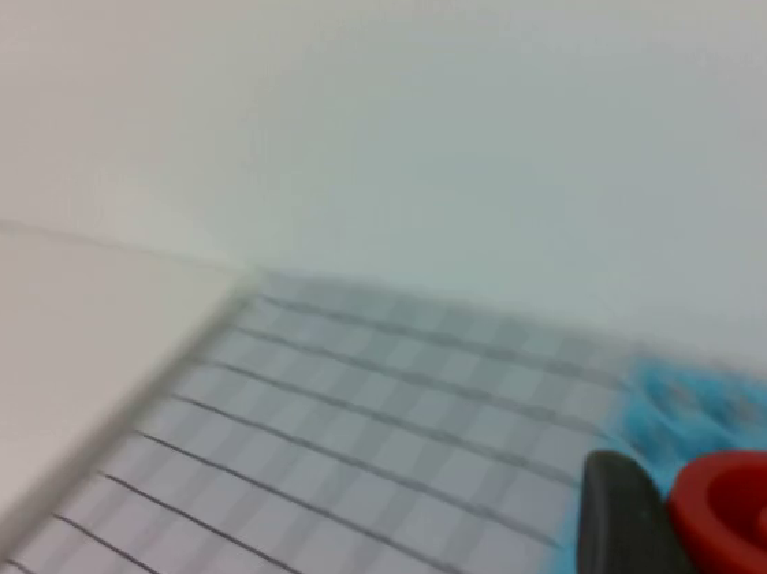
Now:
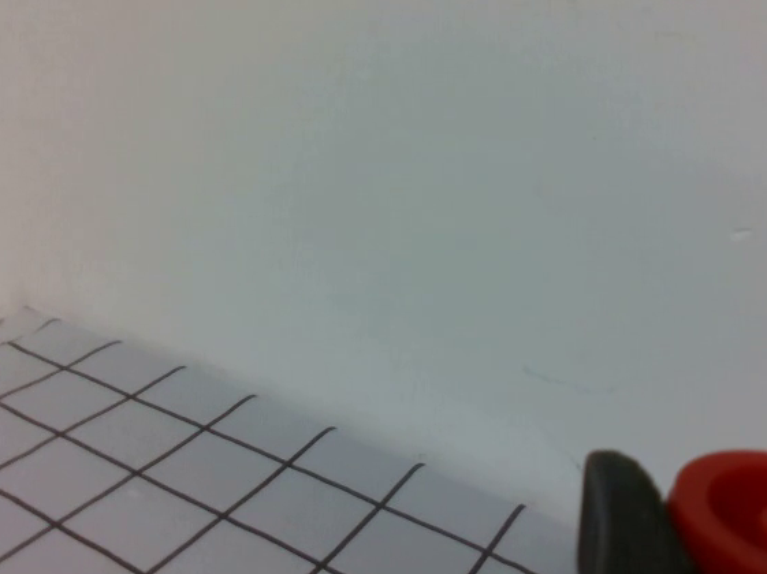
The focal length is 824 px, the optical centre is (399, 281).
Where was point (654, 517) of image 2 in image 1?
on the gripper
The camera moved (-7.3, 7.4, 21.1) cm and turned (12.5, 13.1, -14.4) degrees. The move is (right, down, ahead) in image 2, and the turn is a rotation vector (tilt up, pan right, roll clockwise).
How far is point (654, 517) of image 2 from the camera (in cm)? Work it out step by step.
Same point in image 1: it moves with the camera, so can't triangulate
Depth by eye ≈ 9.2 cm
